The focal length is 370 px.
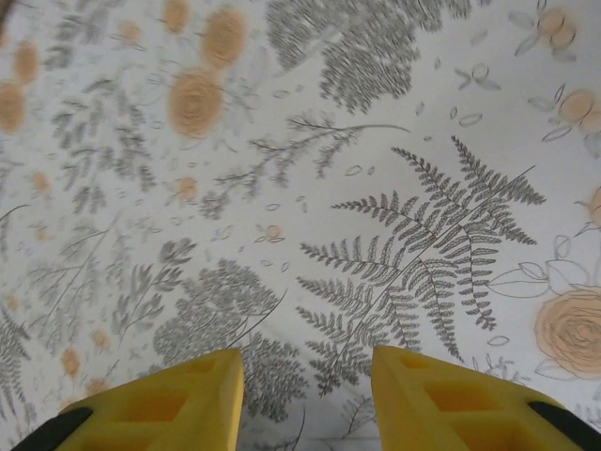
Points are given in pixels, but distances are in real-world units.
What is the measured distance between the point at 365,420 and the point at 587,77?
0.199 m

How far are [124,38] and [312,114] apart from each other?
0.144 meters

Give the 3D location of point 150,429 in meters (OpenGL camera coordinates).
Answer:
(-0.024, -0.033, -0.058)

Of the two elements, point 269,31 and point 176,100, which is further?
point 176,100

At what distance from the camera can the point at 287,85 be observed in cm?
20.1

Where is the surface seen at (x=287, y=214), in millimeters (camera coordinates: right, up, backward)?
(-9, 6, -210)

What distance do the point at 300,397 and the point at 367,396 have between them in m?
0.042

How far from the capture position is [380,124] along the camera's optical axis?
0.185m

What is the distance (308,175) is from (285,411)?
0.476ft

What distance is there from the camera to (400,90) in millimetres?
180

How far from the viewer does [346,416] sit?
0.211m

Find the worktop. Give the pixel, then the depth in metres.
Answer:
(310, 113), 0.198 metres

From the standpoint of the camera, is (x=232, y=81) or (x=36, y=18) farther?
(x=36, y=18)

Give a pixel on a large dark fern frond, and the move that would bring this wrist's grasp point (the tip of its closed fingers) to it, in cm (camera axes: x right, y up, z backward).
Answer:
(422, 263), offset (5.9, 1.6, -9.2)

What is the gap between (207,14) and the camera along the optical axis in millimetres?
215

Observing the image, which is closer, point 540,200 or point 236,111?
point 540,200

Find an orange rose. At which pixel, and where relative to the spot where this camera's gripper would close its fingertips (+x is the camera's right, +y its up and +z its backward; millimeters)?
(570, 331), offset (120, -12, -71)

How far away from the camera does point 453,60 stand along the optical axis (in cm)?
17.0

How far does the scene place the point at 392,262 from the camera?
7.52 inches

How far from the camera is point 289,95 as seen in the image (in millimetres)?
202
